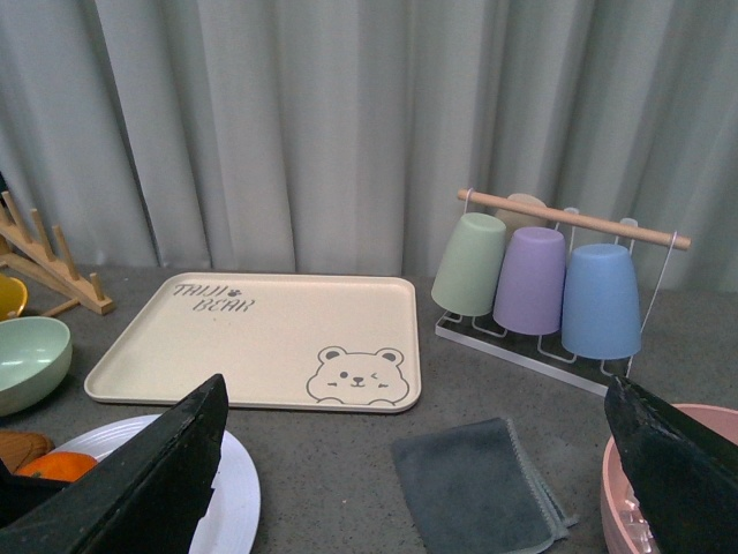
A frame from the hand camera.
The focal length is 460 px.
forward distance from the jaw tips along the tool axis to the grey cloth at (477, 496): 17 centimeters.
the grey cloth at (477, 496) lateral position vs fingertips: 8 centimeters to the right.
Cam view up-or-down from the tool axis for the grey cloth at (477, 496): Down.
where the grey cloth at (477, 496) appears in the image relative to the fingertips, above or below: Below.
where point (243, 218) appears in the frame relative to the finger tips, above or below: Above.
